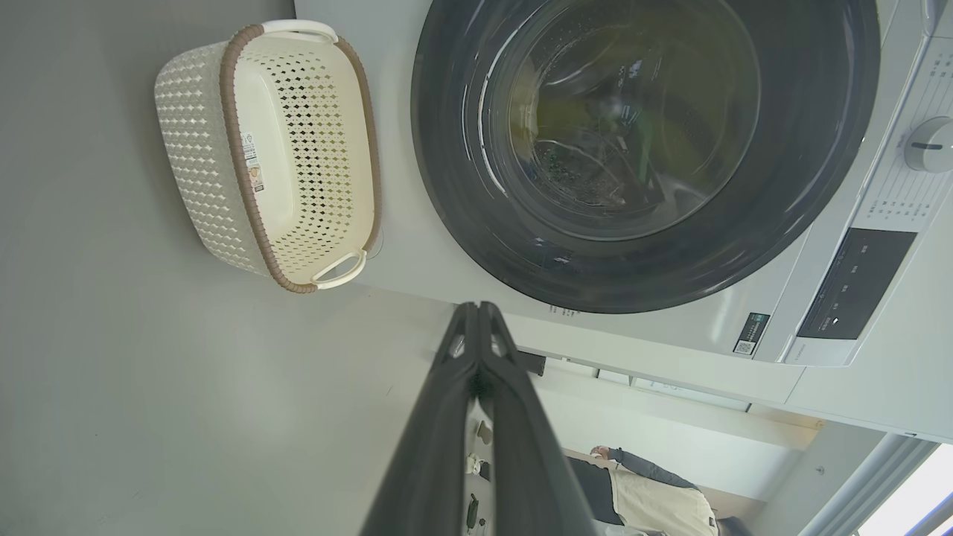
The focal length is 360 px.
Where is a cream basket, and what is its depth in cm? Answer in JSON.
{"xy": [263, 95], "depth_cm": 47.6}
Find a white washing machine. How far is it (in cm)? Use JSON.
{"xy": [666, 162], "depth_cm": 44.1}
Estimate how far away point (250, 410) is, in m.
0.575
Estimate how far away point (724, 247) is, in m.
0.411
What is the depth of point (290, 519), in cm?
69.5
